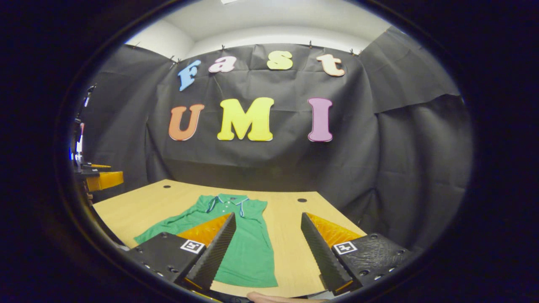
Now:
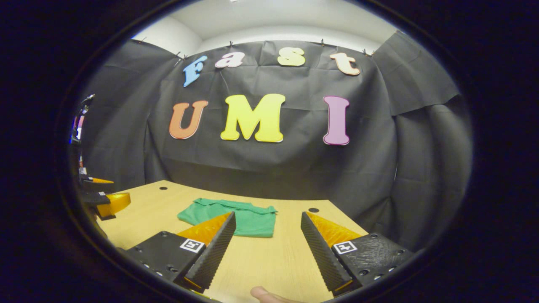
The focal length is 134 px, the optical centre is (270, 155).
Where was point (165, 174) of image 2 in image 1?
[167, 173]
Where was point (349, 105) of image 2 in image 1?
[332, 105]
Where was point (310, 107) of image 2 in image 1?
[296, 108]
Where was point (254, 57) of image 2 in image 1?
[245, 61]
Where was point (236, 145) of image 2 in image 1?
[231, 145]
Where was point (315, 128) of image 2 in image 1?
[301, 127]
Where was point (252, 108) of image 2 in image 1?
[245, 111]
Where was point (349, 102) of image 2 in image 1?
[332, 102]
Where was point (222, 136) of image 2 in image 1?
[219, 137]
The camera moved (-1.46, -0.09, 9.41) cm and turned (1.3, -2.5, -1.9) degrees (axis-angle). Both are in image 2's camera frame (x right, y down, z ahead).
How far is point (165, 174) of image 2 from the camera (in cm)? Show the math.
In image 1: (167, 173)
Lens distortion: too large to triangulate
Estimated depth ≈ 75.3 cm
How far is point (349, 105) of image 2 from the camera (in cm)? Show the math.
In image 1: (332, 105)
Lens distortion: too large to triangulate
Estimated depth ≈ 62.9 cm
